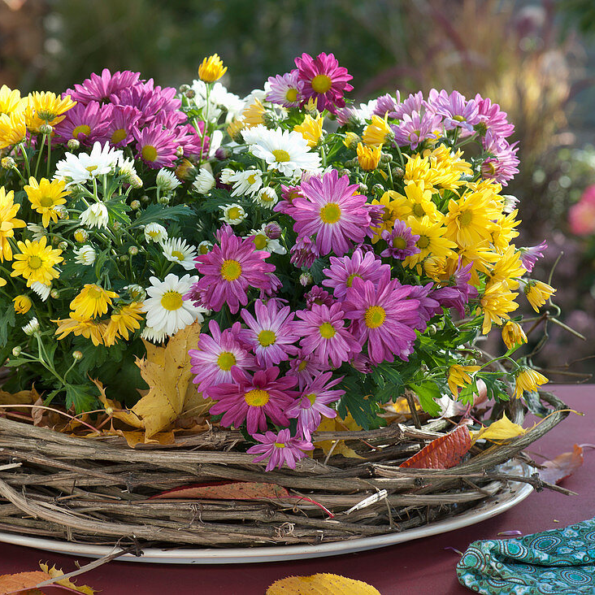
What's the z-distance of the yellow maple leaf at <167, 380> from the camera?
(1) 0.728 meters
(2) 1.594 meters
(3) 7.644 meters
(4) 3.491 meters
(1)
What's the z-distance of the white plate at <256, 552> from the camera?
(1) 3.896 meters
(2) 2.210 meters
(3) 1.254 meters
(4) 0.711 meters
(4)
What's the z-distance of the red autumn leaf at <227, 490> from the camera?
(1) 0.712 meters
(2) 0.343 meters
(1)
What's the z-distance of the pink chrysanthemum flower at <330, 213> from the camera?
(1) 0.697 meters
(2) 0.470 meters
(1)
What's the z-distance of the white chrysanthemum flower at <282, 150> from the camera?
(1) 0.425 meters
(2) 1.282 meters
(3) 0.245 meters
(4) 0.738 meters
(4)
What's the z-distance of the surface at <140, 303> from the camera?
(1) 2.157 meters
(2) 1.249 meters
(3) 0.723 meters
(3)
